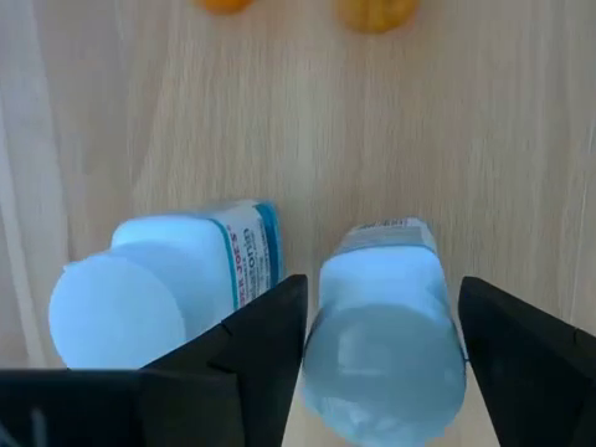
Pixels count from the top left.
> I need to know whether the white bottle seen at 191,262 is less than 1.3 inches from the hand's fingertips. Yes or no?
No
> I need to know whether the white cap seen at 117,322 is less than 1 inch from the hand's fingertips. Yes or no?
No
